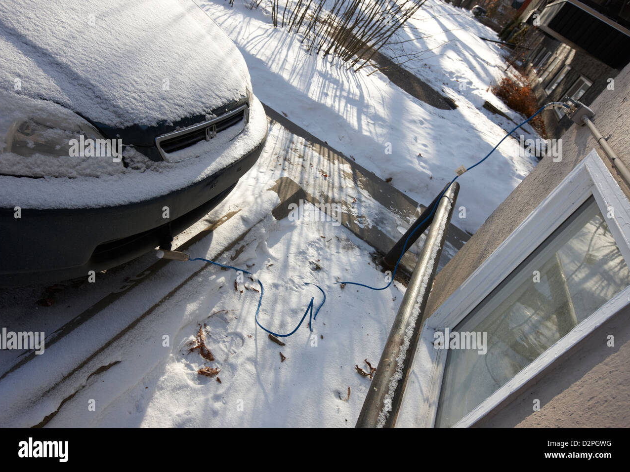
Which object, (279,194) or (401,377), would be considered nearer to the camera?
(401,377)

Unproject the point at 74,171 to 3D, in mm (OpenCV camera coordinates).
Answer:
(-1047, -283, 1515)

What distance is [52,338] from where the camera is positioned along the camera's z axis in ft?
5.84

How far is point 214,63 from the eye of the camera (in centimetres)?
226

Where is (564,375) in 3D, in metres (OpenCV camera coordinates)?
(0.87, 0.49, 1.21)

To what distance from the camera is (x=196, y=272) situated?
7.80 feet

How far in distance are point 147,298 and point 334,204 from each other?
2.10 meters

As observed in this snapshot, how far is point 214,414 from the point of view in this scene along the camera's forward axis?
1849mm

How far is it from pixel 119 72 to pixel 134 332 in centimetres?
137

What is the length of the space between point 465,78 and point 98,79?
436 inches

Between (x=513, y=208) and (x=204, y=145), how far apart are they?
2123mm

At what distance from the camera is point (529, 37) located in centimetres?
1515

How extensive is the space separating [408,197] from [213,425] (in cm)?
373

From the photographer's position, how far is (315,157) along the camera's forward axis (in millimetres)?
4269

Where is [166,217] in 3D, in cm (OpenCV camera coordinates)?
(-78, -9, 182)

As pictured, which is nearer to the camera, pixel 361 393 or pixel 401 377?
pixel 401 377

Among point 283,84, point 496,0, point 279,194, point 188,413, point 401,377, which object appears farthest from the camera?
point 496,0

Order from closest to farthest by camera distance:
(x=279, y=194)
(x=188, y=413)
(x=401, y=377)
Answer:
(x=401, y=377)
(x=188, y=413)
(x=279, y=194)

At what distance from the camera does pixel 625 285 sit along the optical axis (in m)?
1.27

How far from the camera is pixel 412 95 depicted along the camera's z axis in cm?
758

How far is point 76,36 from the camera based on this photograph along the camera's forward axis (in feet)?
5.64

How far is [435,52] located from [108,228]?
12.2 metres
